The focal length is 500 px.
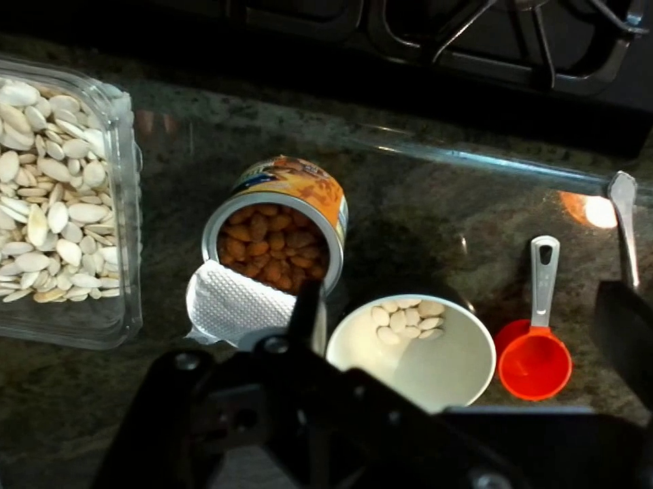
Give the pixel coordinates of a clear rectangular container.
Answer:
(130, 210)

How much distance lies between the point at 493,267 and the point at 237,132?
0.682ft

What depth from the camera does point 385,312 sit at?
374 millimetres

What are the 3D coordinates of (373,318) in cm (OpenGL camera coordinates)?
(3.6, -5.5, -37.3)

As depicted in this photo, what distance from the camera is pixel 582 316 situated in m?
0.381

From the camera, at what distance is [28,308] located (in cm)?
35.8

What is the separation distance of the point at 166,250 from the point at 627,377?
328 mm

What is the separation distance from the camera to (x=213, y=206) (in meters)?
0.365

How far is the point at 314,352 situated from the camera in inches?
4.49

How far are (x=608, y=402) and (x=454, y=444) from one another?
43.1cm

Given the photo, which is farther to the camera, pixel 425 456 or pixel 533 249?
pixel 533 249

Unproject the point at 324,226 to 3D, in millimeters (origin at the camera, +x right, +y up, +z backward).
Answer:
(-1, 11, -292)

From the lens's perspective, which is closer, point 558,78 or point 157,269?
point 157,269

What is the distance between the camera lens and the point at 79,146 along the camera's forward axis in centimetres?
30.6

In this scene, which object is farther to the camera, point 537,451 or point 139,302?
point 139,302

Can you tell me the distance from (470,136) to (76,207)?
13.83 inches

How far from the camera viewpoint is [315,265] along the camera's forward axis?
32.2 cm

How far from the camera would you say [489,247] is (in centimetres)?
35.9
